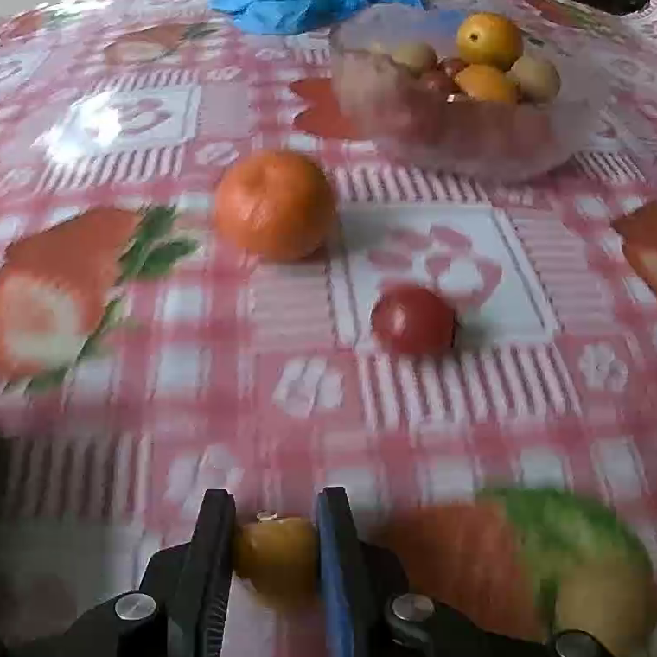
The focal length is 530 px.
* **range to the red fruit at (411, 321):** 146 mm
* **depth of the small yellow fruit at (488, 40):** 207 mm
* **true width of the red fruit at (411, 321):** 25 mm
